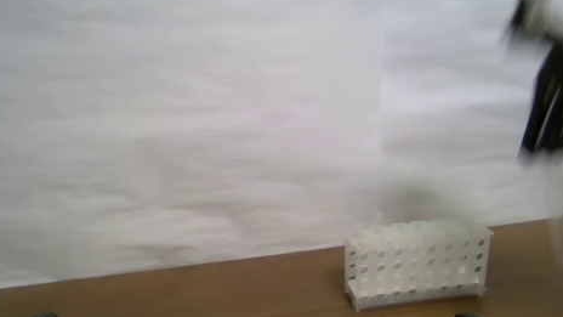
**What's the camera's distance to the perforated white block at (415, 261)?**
20 in.

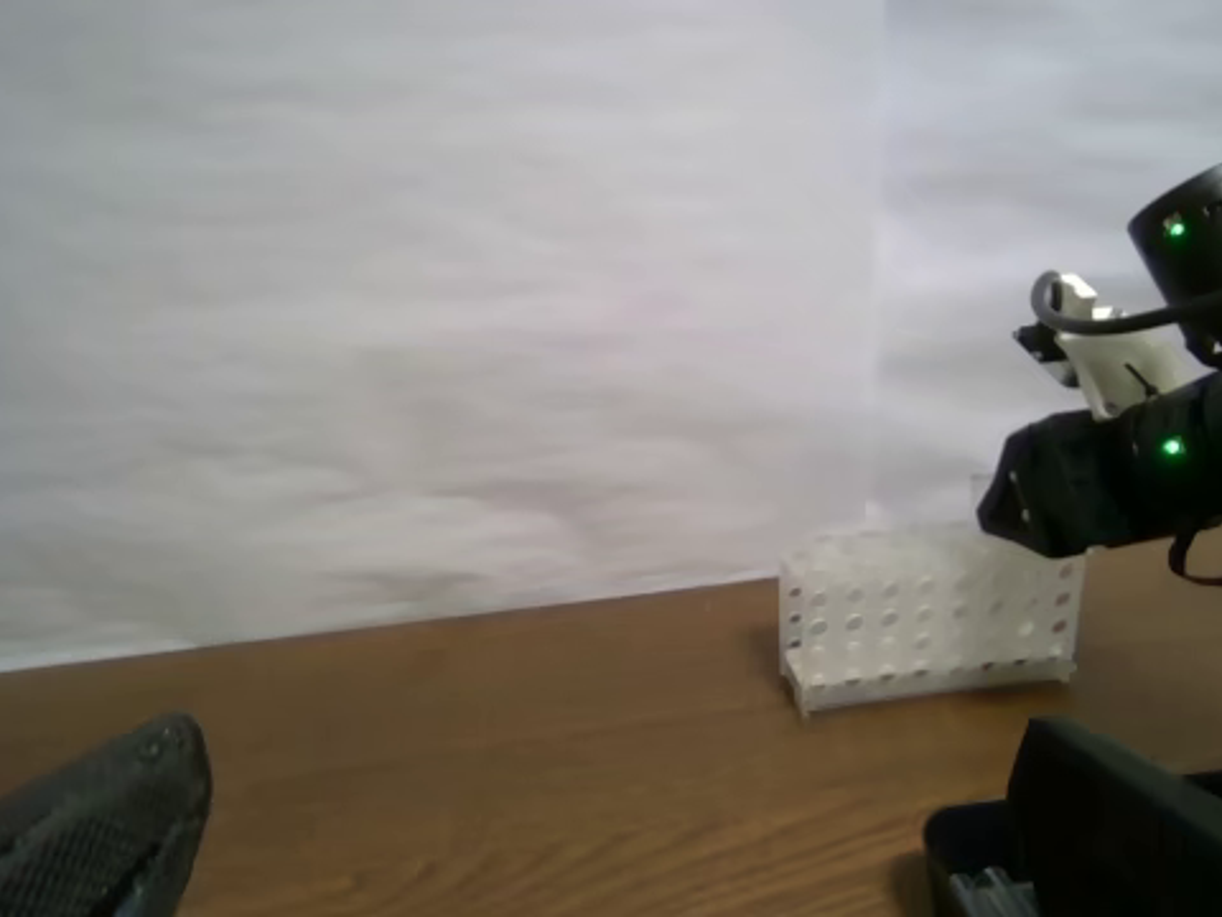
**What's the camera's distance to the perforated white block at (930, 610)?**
20 in.

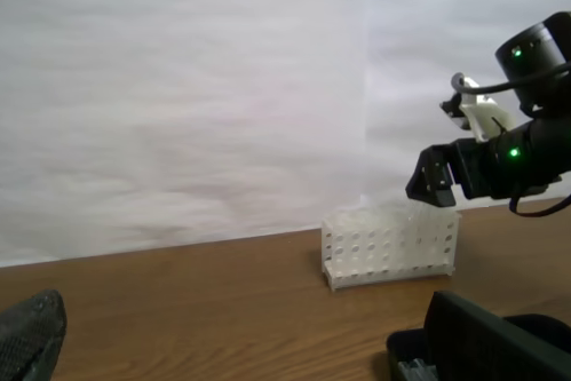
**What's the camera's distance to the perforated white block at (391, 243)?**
20 in.

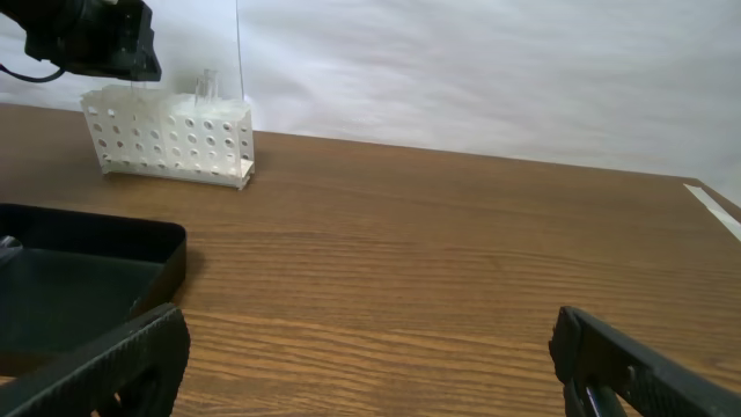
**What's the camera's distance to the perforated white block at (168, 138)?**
18 in.

